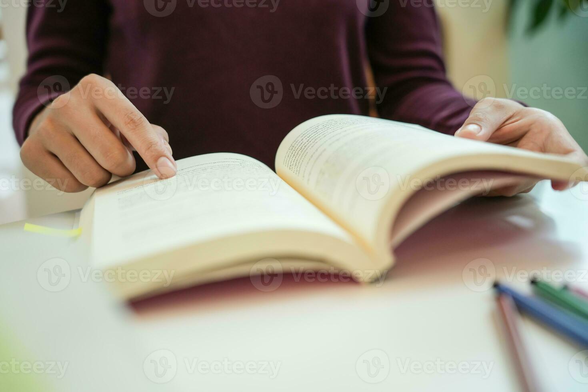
[request] Does the surface at column 130, row 114 or the surface at column 296, row 275 sit farther from the camera?
[reply] the surface at column 130, row 114
[request] Tell me how far into the scene the yellow sticky note bookmark sits, measured from the camera.
[reply] 29.0 cm
[request] What depth would a depth sensor at the camera report for the surface at column 94, row 140?
[reply] 31.5 cm
[request] how far is it the surface at column 296, row 275 to the yellow sticky note bookmark at column 53, row 231
[reply] 13.0 cm
[request] How far into the scene is the surface at column 65, row 323, counting from the camera?
[reply] 20.8 cm
[request] Measure how far the surface at column 94, row 140 and the surface at column 65, row 323 are from each other.
[reply] 13.3 cm
